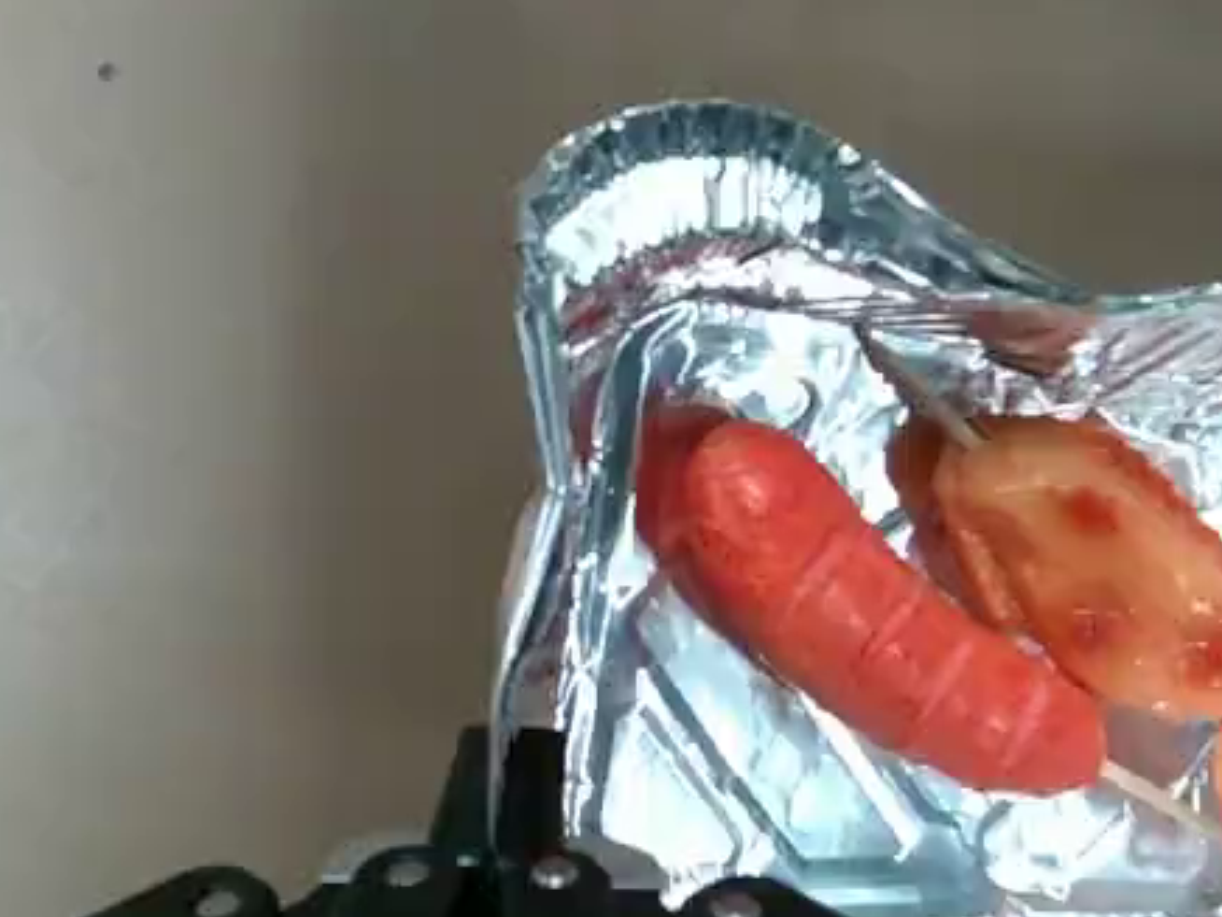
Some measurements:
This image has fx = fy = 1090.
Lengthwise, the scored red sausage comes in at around 10 centimetres.
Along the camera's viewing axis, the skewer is 22 centimetres out.
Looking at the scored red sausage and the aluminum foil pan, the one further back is the scored red sausage.
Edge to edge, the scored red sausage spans 3 centimetres.
